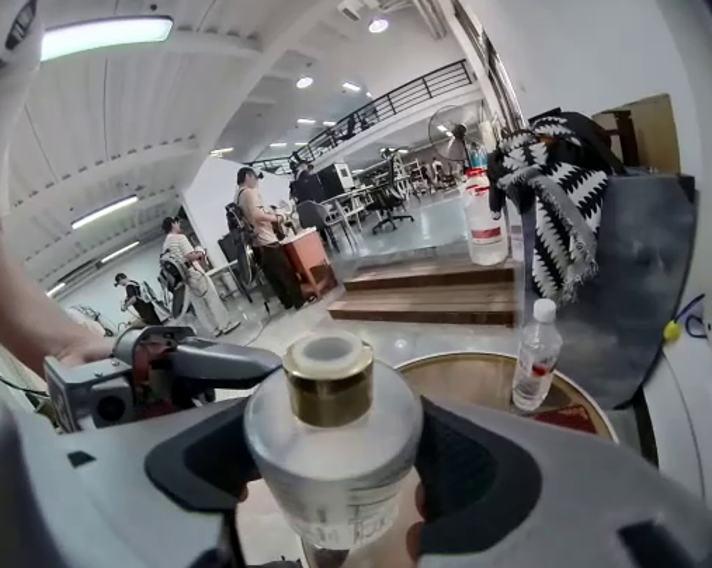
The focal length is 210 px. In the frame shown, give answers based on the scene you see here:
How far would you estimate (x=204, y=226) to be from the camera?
393.5 centimetres

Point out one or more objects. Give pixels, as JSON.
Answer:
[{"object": "frosted glass bottle", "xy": [333, 446]}]

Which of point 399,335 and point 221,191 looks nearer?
point 399,335

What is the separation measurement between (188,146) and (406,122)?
5.679 metres

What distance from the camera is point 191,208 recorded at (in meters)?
3.714

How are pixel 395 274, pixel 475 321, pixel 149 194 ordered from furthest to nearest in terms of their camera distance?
1. pixel 149 194
2. pixel 395 274
3. pixel 475 321

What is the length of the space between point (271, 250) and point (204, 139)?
2400 mm

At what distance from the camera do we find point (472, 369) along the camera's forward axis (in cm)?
50.0

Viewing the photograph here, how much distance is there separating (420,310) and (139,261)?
263.91 inches

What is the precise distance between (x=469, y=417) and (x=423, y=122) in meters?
7.241

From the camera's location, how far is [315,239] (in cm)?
243.6

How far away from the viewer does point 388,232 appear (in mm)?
3165

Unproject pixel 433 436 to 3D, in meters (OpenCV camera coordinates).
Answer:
(0.030, 0.056, 0.066)

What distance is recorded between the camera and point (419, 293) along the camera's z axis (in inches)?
63.05

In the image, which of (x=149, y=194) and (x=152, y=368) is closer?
(x=152, y=368)

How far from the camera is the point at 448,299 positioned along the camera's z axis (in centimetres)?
138.7

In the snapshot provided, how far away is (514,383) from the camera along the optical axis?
13.58 inches

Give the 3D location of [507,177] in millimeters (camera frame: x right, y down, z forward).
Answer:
(396, -279, 469)
